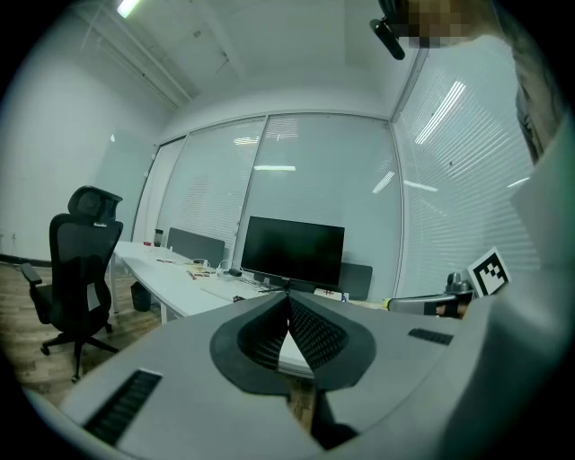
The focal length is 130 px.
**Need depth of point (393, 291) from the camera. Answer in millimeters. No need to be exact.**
773 millimetres.

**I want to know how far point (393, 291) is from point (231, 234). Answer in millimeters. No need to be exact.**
1338 millimetres.

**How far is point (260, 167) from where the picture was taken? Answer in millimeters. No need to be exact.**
1145 millimetres.

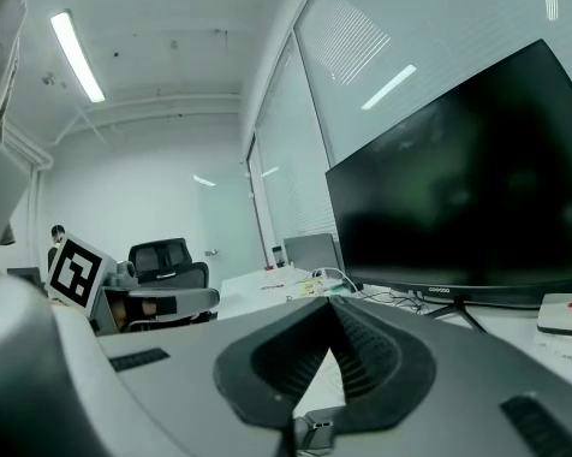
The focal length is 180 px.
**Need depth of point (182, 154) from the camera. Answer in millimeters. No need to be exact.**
2829 millimetres.

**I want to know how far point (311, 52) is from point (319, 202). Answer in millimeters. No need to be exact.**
874 millimetres.

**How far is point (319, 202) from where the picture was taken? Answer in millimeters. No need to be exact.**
972 millimetres.

